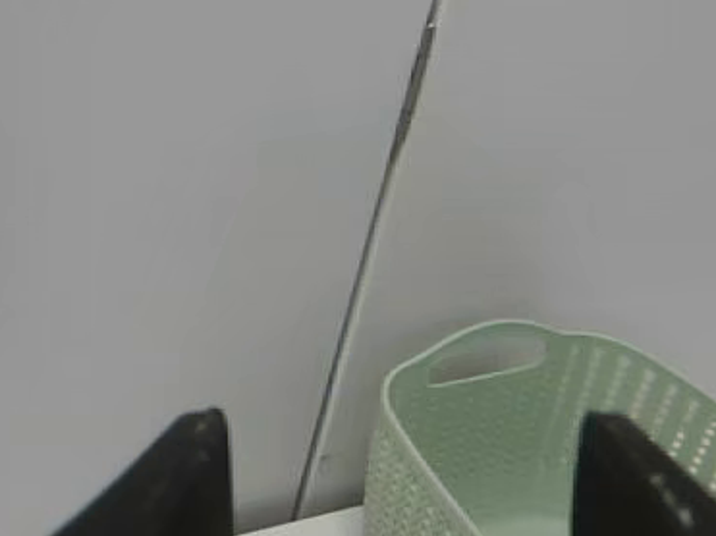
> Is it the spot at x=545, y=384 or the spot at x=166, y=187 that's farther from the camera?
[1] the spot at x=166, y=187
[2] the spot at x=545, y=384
2
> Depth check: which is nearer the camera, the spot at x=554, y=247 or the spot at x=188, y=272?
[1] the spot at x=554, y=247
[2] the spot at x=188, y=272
2
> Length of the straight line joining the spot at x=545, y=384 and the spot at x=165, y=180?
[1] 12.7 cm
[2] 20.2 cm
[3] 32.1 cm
2
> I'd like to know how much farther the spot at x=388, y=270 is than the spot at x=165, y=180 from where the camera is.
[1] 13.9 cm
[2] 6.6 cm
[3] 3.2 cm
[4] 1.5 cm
2
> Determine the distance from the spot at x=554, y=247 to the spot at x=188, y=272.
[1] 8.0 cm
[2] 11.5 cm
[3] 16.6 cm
3
